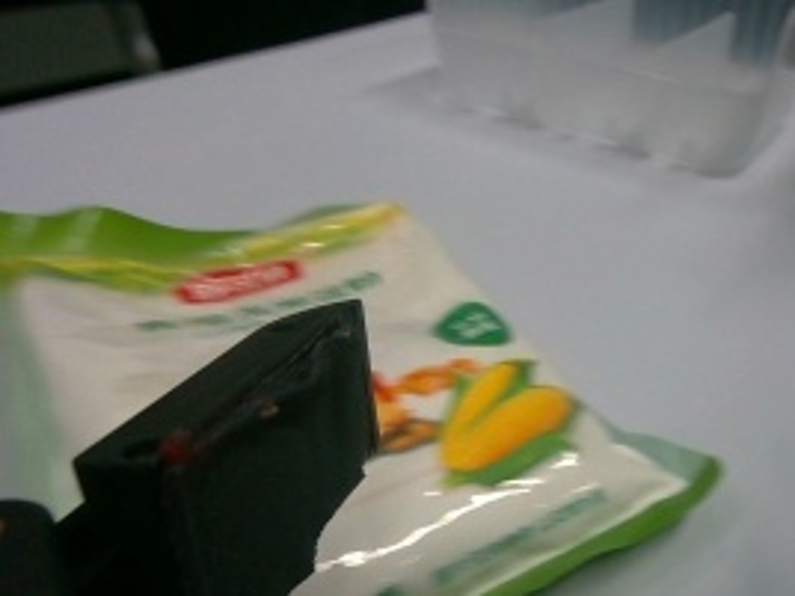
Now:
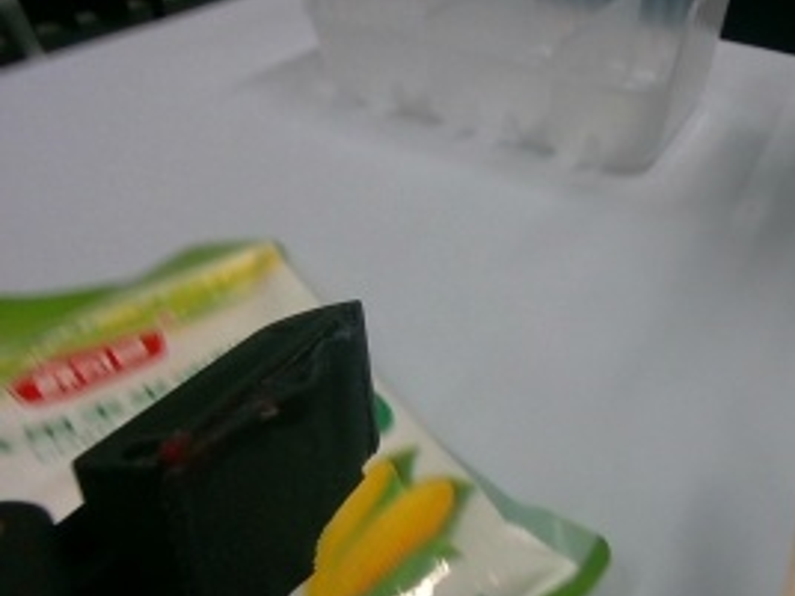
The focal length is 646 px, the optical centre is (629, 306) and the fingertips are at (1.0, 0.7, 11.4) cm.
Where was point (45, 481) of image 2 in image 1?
[205, 350]
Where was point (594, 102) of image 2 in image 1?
[691, 106]
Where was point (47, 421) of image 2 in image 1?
[202, 315]
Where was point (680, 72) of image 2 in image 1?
[772, 88]
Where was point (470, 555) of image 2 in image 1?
[585, 456]
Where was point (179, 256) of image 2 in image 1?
[312, 211]
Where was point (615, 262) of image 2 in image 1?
[710, 245]
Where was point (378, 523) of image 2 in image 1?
[503, 409]
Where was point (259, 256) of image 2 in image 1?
[385, 211]
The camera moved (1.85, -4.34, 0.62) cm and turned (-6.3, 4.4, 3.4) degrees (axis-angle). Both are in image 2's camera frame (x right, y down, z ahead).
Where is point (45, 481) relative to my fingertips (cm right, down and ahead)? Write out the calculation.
Same point in image 1: (205, 350)
Lens distortion: small
Without the rotation = (205, 350) rotated by (6.3, -4.4, -3.4) degrees = (133, 307)
Disparity in y = 307 − 481 = -174 px
Pixels from centre = 307 − 306 = 1 px
Depth = (focal length × move down − pixels from centre × move ahead) ÷ disparity = (646 × (-4.34) − 1 × 0.62) ÷ (-174) = (-2803.64 − 0.62) ÷ (-174) = -2804.26 ÷ (-174) = 16.1 cm
Right of the camera ≈ -14.7 cm
Down from the camera ≈ 4.4 cm
Offset = (right, down, depth) − fingertips = (-14.7, 4.4, 16.1) − (1.0, 0.7, 11.4) = (-15.7, 3.7, 4.7) cm
Between the fingers? no
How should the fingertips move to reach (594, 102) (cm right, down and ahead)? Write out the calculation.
Same point in image 1: (691, 106)
Lens distortion: small
Without the rotation = (691, 106) rotated by (6.3, -4.4, -3.4) degrees = (628, 24)
Disparity in y = 24 − 102 = -78 px
Pixels from centre = 24 − 306 = -282 px
Depth = (focal length × move down − pixels from centre × move ahead) ÷ disparity = (646 × (-4.34) − (-282) × 0.62) ÷ (-78) = (-2803.64 − (-174.84)) ÷ (-78) = -2628.8 ÷ (-78) = 33.7 cm
Right of the camera = (x − centre x) × depth ÷ focal length = (594 − 629) × 33.7 ÷ 646 = -1.8 cm
Down from the camera = (y − centre y) × depth ÷ focal length = (102 − 306) × 33.7 ÷ 646 = -10.6 cm
Offset = (right, down, depth) − fingertips = (-1.8, -10.6, 33.7) − (1.0, 0.7, 11.4) = (-2.8, -11.3, 22.3) cm
Between the fingers? no
